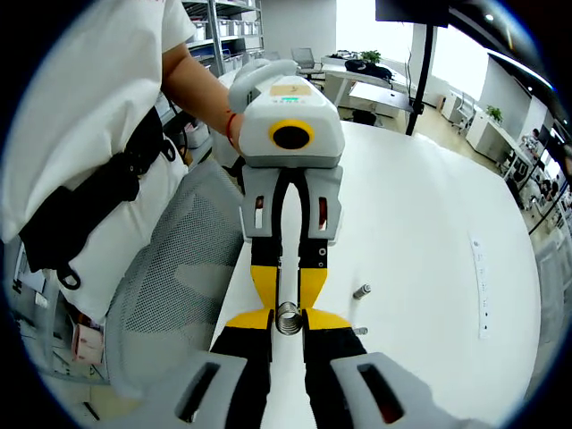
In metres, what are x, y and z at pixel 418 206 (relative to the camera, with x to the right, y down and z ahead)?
(0.329, -0.041, 0.398)

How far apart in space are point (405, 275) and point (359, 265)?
0.099 metres

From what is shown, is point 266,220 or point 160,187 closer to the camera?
point 266,220

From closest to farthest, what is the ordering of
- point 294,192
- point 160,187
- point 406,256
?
1. point 160,187
2. point 406,256
3. point 294,192

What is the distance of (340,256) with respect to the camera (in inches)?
13.32

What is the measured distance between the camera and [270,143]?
4.66 inches

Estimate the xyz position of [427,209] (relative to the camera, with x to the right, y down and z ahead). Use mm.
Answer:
(356, -32, 390)

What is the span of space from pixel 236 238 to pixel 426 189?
1.700 ft

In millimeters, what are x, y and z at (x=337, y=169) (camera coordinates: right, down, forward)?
(41, -45, 152)

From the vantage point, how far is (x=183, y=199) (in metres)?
0.281

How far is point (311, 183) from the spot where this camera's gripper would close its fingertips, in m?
0.097

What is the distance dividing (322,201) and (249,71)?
11.6cm

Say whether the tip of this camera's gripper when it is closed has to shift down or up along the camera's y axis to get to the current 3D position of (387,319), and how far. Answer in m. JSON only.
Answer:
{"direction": "down", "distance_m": 0.107}

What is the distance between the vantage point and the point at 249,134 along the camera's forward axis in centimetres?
11.2

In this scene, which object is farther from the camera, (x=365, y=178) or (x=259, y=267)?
(x=365, y=178)

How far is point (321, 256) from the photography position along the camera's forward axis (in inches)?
5.51

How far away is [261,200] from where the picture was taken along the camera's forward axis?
15.1 centimetres

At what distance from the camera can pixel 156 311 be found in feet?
0.716

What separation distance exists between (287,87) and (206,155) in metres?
2.024

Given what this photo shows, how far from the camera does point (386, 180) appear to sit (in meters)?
0.450

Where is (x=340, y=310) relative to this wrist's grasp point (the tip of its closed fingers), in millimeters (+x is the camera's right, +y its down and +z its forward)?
(81, 86, 158)

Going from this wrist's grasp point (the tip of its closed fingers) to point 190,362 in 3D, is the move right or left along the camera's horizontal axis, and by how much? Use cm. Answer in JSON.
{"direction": "left", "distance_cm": 3.9}

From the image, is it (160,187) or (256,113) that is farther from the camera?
(160,187)

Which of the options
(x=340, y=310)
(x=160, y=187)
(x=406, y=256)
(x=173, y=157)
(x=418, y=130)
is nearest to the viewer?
(x=160, y=187)

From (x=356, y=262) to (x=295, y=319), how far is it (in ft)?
0.817

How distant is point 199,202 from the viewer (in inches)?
12.05

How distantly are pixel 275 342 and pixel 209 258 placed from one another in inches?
7.45
